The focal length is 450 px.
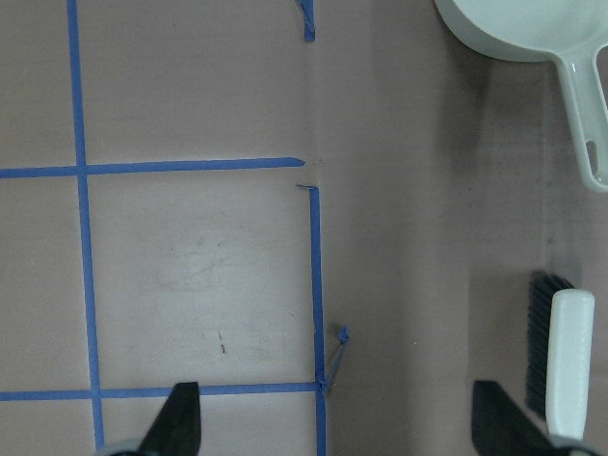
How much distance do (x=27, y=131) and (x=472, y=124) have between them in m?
0.459

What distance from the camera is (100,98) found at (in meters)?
0.459

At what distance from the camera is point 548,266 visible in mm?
469

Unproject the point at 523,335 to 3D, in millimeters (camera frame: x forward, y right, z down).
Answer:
(473, 233, 115)

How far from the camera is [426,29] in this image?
45.5 cm

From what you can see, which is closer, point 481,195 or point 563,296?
point 563,296

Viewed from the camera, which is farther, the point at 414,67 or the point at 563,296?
the point at 414,67

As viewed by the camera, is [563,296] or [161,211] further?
[161,211]

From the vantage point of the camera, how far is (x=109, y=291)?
0.471 m

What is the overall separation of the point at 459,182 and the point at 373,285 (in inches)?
5.49

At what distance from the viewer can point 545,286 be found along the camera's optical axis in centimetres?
46.5

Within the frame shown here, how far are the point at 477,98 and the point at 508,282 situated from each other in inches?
7.65

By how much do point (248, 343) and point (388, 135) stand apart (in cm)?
26.3

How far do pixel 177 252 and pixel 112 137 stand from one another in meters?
0.136

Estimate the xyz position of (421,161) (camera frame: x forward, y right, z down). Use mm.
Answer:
(463, 122, -69)

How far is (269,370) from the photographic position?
1.558ft

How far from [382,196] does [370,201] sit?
0.013 meters

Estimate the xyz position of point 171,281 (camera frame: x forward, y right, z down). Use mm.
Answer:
(470, -140, 57)

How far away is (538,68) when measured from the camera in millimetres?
457

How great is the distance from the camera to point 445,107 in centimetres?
46.0

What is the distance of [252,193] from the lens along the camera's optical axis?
1.524ft
